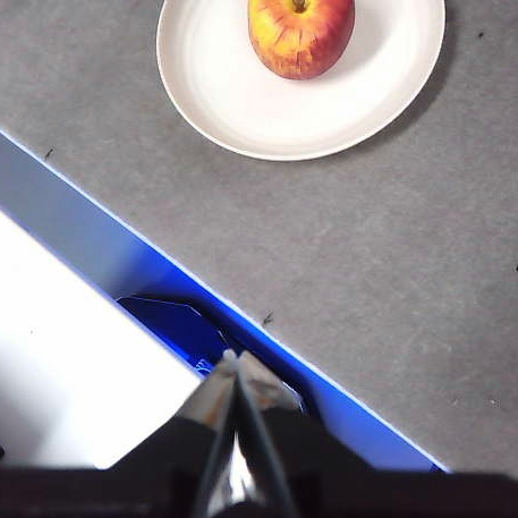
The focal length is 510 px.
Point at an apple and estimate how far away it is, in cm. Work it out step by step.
Position in the image: (302, 33)
Opposite edges: (249, 40), (348, 40)
Size in pixels = 348 - 249 = 99 px
Real size ≈ 6.4 cm
Depth = focal length * real size / size in pixels = 510 * 6.4 / 99 = 33.0 cm
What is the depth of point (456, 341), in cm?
32.4
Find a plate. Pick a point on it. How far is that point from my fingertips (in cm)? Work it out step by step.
Where the fingertips would meet: at (237, 368), depth ≈ 13.4 cm
Plate: at (241, 102), depth ≈ 37.9 cm
Ahead = object depth - fingertip depth = 37.9 - 13.4 = 24.5 cm
Right of the fingertips ≈ 0.3 cm
Down from the fingertips ≈ -15.0 cm
Distance = sqrt(ahead^2 + right^2 + down^2) = sqrt(24.5^2 + 0.3^2 + (-15.0)^2) = 28.7 cm
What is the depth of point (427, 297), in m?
0.332
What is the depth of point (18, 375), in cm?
36.9
